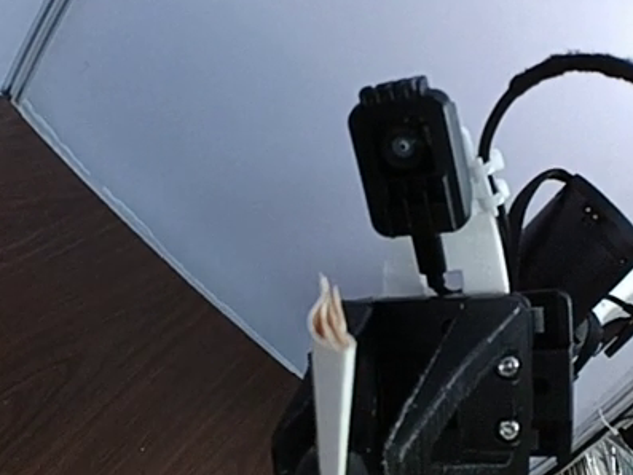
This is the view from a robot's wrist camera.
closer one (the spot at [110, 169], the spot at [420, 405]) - the spot at [420, 405]
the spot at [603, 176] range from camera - 59 centimeters
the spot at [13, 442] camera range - 37 centimeters
